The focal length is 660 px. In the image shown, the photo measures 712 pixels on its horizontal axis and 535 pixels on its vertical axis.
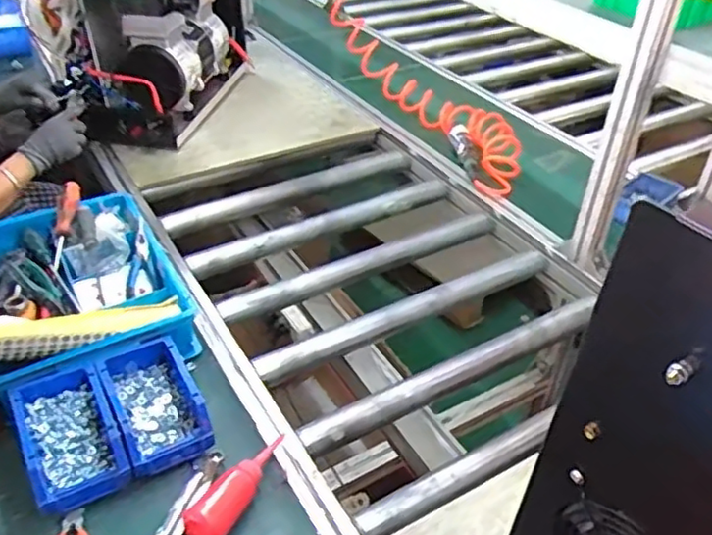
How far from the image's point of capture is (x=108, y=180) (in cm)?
133.1

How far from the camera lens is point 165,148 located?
140.3 cm

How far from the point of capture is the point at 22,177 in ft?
4.018

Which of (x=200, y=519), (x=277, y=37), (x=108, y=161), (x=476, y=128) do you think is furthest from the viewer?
(x=277, y=37)

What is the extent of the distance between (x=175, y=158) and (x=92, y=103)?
8.54 inches

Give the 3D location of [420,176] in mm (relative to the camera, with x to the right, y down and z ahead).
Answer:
(153, -217, 1563)

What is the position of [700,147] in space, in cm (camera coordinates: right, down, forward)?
(83.1, -28.9, 159.3)

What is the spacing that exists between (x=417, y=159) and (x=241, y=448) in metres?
0.927

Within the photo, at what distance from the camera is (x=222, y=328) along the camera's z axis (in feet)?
3.476

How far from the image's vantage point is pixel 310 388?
1.802 metres

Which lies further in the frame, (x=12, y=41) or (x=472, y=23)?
(x=472, y=23)

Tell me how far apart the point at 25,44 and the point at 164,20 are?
41.2 centimetres

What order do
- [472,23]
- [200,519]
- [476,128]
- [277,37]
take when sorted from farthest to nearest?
[472,23], [277,37], [476,128], [200,519]

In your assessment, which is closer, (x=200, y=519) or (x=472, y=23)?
(x=200, y=519)

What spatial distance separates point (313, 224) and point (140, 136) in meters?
0.442

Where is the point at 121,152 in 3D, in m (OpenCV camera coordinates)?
(-0.492, -0.240, 1.366)

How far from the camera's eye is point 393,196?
139.4cm

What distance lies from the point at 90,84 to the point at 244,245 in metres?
0.517

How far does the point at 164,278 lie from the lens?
0.966 metres

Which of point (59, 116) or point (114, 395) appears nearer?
point (114, 395)

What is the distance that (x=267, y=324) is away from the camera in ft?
4.543

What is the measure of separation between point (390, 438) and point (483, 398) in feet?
0.715

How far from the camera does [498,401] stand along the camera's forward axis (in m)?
1.293
